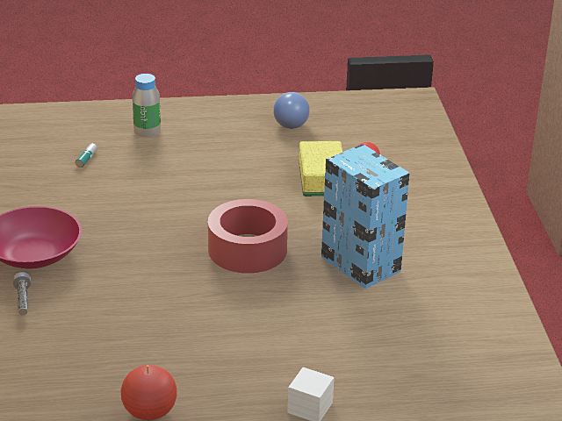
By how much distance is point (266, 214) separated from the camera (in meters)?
1.81

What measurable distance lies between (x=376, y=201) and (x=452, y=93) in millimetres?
2443

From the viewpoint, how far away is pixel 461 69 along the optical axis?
418.2 cm

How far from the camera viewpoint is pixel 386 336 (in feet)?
5.43

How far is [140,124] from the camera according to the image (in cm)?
204.2

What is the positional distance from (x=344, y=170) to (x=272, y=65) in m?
2.53

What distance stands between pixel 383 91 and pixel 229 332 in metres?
0.68

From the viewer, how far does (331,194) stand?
172.3 cm

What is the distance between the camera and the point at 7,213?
180.8 centimetres

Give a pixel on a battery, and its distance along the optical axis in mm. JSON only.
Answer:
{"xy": [86, 155], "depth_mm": 1978}

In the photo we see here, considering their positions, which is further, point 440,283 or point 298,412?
point 440,283

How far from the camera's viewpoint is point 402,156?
79.52 inches

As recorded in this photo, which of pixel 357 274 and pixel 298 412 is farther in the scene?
pixel 357 274

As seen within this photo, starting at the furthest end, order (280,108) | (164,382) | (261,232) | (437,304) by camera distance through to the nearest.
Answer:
(280,108)
(261,232)
(437,304)
(164,382)

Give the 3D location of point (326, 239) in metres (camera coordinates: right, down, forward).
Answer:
(0.061, 0.039, 1.769)

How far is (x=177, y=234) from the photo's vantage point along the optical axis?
1832 mm

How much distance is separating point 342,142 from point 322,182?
0.16 m

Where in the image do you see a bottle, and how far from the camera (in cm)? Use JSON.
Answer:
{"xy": [146, 106], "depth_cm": 202.2}

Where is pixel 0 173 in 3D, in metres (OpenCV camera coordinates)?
(-0.416, -0.055, 1.956)
